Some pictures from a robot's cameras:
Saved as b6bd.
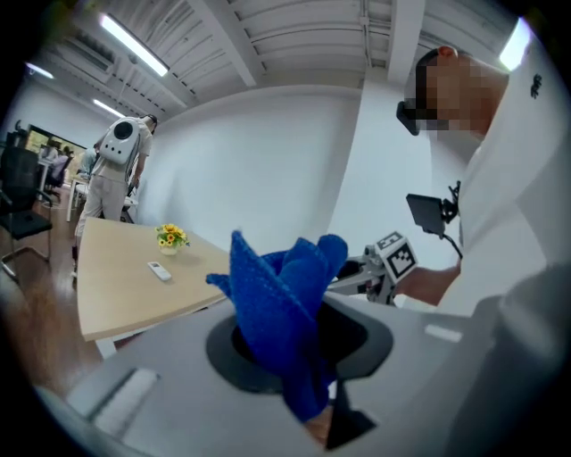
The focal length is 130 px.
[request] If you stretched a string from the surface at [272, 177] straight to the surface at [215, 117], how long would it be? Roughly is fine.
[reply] The 3D distance between the surface at [272, 177] and the surface at [215, 117] comes to 147 centimeters.
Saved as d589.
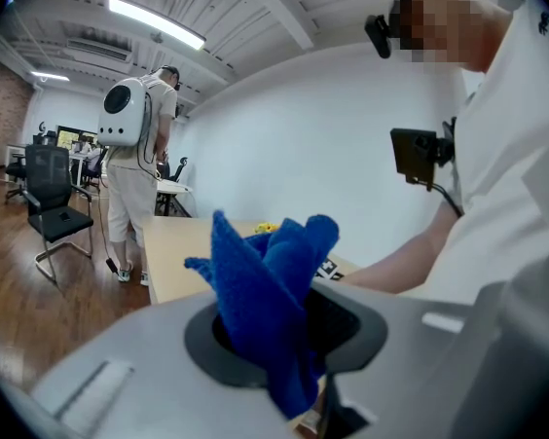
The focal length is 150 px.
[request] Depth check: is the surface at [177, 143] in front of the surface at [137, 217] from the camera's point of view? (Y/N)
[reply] N
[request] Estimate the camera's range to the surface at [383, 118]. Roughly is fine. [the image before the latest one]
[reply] The distance between the lens and the surface at [383, 118] is 62 centimeters.
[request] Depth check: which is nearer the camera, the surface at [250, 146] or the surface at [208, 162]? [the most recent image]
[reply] In the depth comparison of the surface at [250, 146] and the surface at [208, 162], the closer one is the surface at [250, 146].
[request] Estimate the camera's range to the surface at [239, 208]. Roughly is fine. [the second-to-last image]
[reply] The surface at [239, 208] is at a depth of 113 centimeters.
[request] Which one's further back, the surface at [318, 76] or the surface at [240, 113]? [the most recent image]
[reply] Depth comparison of the surface at [318, 76] and the surface at [240, 113]: the farther is the surface at [240, 113].
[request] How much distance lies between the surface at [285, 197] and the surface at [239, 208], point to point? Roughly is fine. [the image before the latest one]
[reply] The distance from the surface at [285, 197] to the surface at [239, 208] is 42 centimeters.
